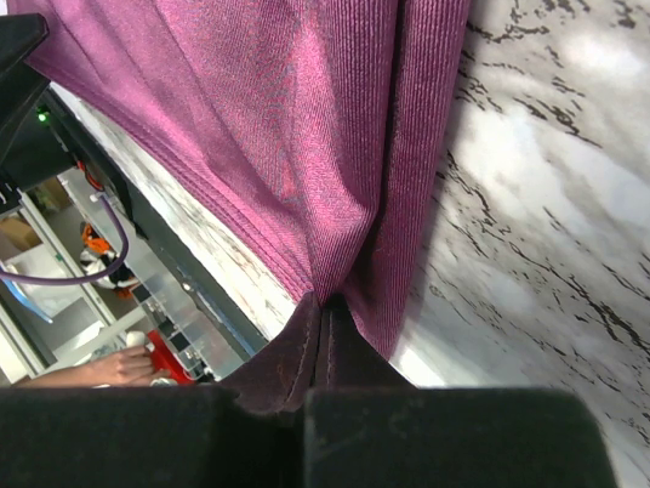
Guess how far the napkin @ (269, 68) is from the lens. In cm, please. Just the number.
11.3
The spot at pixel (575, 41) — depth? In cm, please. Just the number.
5.8
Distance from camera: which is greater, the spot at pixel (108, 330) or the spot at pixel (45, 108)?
spot at pixel (108, 330)
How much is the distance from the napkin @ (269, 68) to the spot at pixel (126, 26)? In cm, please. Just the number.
8.7
